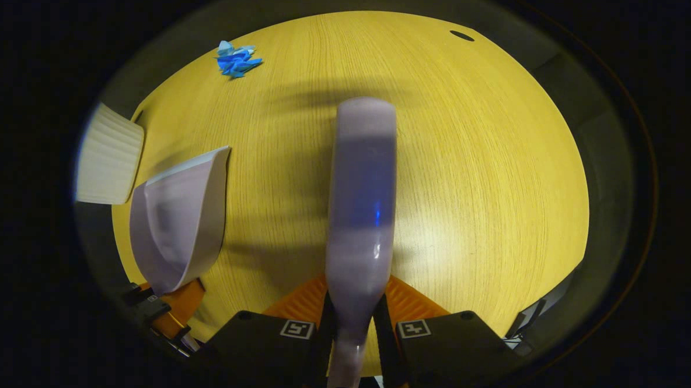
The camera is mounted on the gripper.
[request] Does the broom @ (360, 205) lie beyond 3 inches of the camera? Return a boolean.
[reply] true
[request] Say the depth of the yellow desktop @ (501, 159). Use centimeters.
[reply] The yellow desktop @ (501, 159) sits about 13.8 centimeters away.
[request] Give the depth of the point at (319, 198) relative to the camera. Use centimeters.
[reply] It's about 15.2 centimeters away.
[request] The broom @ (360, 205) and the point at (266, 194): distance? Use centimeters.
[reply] The distance is about 9.8 centimeters.
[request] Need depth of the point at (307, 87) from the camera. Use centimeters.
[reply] Somewhere near 17.0 centimeters.
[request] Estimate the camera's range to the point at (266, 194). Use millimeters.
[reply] It's roughly 156 millimeters from the lens.
